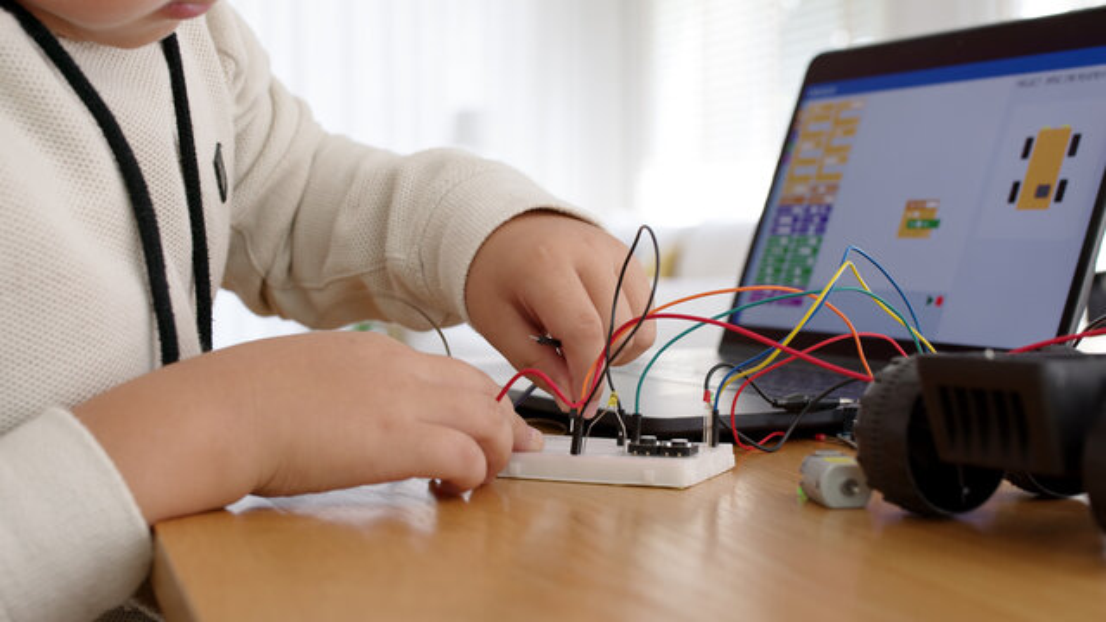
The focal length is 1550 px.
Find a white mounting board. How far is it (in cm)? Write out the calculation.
Position in the image: (616, 465)
Edges: (507, 463), (731, 467)
Apparent span = √((731 - 507)² + (467 - 463)²) = 224 px
Actual span ≈ 8.4 cm
Distance = focal length × actual span / apparent span = 1550 × 8.4 / 224 = 58.1 cm
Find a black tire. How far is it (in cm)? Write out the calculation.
Position in the image: (913, 450)
Edges: (870, 386), (956, 512)
Apparent span = √((956 - 870)² + (512 - 386)²) = 153 px
Actual span ≈ 5.0 cm
Distance = focal length × actual span / apparent span = 1550 × 5.0 / 153 = 50.7 cm
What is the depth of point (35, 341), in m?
0.621
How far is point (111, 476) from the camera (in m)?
0.519
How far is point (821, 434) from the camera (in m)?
0.681
